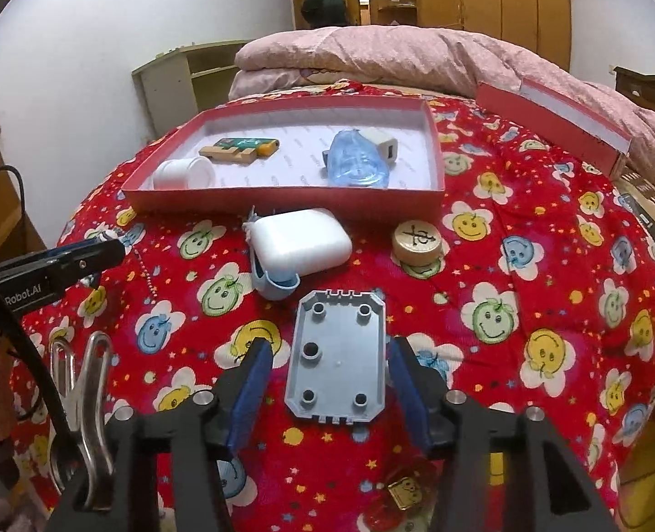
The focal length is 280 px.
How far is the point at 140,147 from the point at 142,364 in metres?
1.613

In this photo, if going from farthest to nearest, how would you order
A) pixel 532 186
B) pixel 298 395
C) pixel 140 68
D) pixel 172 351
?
pixel 140 68 > pixel 532 186 > pixel 172 351 > pixel 298 395

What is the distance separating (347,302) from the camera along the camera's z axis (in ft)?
0.474

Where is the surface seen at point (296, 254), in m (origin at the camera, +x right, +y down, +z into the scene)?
(-0.016, -0.006, 0.144)

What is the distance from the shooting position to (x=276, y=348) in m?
0.139

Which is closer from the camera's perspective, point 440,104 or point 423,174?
point 423,174

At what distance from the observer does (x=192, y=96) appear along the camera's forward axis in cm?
109.7

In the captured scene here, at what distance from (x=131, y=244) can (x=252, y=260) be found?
0.143m

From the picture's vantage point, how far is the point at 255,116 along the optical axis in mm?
305

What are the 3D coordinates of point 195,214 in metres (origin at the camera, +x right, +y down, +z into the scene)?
(-0.111, -0.043, 0.216)

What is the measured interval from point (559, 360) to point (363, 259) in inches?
5.15

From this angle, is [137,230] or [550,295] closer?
[550,295]

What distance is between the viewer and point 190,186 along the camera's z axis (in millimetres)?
196

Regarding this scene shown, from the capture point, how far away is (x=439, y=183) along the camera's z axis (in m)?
0.170

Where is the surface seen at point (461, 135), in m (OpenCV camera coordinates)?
(0.156, -0.154, 0.277)

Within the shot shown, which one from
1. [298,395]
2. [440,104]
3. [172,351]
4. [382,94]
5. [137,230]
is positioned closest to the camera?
[298,395]

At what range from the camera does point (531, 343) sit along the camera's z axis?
0.115m

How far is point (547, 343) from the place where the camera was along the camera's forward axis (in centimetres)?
11.1

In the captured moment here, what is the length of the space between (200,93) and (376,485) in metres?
1.741

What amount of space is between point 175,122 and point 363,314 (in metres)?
1.591

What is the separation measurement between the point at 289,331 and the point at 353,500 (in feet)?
0.301

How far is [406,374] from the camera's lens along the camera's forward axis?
3.55 inches
